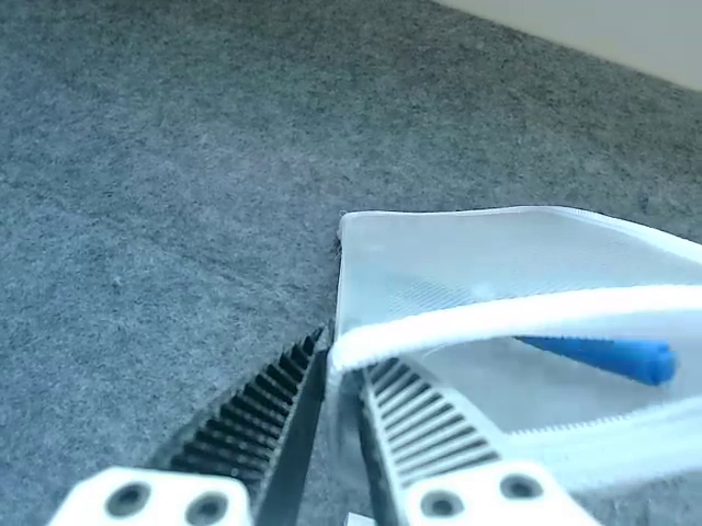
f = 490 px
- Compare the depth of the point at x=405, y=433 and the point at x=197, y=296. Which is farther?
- The farther one is the point at x=197, y=296.
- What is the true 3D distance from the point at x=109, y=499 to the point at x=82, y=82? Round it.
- 34 centimeters or so.
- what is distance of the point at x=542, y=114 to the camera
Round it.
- It's roughly 38 centimeters from the lens.
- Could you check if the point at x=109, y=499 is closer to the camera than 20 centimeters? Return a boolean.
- True
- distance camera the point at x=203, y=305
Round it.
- About 27 centimeters from the camera.
